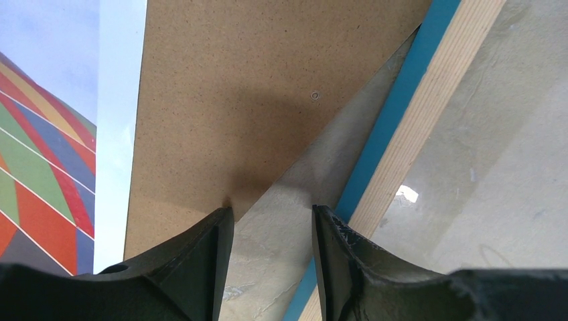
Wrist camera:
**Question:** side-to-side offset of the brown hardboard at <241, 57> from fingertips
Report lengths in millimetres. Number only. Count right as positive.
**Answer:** -11

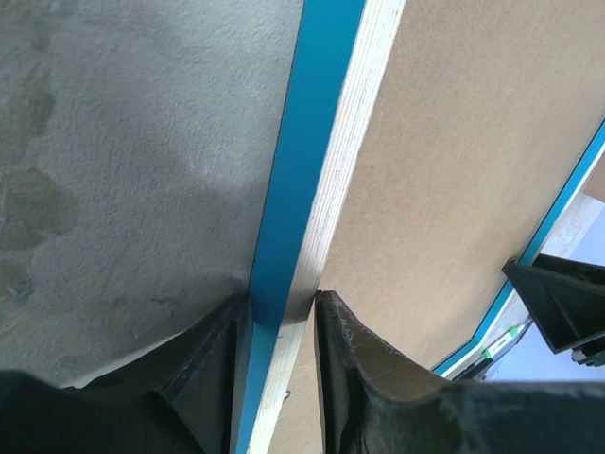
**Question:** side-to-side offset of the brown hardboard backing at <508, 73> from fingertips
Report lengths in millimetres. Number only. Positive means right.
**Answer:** +103

